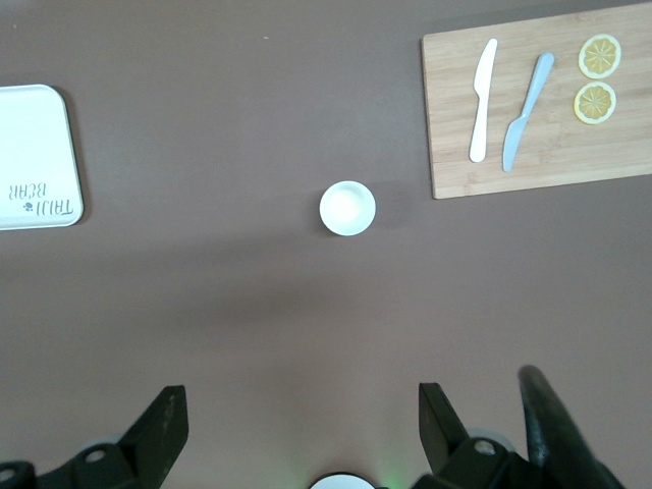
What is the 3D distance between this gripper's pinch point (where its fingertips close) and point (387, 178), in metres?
0.49

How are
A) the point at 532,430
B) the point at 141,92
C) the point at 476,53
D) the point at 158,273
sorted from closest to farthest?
the point at 532,430
the point at 476,53
the point at 141,92
the point at 158,273

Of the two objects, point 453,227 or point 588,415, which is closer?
point 453,227

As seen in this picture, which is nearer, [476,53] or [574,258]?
[476,53]

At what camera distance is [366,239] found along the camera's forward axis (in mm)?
636

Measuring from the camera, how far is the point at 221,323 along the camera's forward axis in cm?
67.0

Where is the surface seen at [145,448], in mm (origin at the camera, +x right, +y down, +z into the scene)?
(-54, 60, 116)

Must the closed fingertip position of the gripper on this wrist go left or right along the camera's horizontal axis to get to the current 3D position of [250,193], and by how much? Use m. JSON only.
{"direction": "left", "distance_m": 0.114}

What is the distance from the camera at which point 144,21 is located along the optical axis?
0.59 meters

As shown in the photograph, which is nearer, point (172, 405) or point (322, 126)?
point (172, 405)

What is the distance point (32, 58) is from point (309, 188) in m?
0.47

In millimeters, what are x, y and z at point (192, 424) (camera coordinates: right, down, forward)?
(-246, 322, 707)

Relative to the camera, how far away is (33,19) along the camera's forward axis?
595 millimetres

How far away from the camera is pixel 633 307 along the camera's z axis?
63.7cm

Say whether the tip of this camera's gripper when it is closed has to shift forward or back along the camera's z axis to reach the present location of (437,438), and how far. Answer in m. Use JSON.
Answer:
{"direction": "back", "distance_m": 0.041}

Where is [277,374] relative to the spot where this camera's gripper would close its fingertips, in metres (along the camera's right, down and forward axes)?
(-0.077, 0.163, 0.519)

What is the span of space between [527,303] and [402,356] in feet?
0.73

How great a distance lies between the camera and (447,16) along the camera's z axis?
1.877 feet

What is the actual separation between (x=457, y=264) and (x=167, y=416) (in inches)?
22.46

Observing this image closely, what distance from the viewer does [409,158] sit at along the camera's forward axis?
2.003 feet

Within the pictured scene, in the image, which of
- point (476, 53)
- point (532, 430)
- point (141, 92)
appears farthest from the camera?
point (141, 92)

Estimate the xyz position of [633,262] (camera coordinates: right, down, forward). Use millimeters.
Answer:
(487, 26, 624)

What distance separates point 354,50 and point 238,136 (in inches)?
8.52

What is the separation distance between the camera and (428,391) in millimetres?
141

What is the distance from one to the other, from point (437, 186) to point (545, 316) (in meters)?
0.28

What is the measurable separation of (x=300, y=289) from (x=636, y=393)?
0.60 meters

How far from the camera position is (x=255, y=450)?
71.3cm
